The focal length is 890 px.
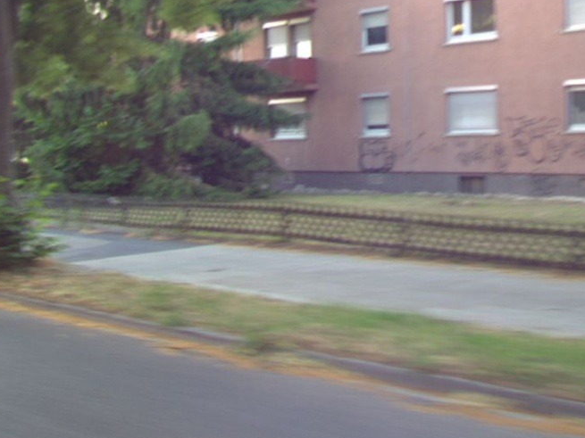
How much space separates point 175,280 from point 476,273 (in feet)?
11.8

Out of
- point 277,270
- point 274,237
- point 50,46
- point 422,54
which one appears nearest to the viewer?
point 277,270

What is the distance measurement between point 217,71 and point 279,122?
3.04 metres

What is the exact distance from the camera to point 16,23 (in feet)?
39.5

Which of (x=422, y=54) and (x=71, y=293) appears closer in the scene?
(x=71, y=293)

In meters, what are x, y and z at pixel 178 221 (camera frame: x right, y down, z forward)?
(-2.27, 0.04, 18.52)

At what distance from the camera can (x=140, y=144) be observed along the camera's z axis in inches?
938

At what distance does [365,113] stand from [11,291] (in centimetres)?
1996

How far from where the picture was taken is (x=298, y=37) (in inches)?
1246

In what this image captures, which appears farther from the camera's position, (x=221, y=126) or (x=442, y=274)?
(x=221, y=126)

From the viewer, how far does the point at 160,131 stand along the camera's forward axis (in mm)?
24916

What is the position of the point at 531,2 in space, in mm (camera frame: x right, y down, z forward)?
(6792, -5962, 24382)

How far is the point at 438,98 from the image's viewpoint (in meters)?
27.0

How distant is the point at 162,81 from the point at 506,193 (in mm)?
10200

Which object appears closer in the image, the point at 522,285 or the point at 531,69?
the point at 522,285

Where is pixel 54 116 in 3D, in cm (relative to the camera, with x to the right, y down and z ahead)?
(-590, -252, 2297)

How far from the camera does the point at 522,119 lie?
81.6ft

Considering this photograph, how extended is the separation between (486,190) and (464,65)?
3721 mm

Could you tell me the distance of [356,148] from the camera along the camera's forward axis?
29.7 meters

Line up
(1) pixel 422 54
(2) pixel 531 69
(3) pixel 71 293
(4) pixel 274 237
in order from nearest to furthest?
1. (3) pixel 71 293
2. (4) pixel 274 237
3. (2) pixel 531 69
4. (1) pixel 422 54

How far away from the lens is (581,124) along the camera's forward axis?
26249 mm

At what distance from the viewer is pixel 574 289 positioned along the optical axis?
29.3 feet

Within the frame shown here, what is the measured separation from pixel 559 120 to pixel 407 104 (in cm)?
551
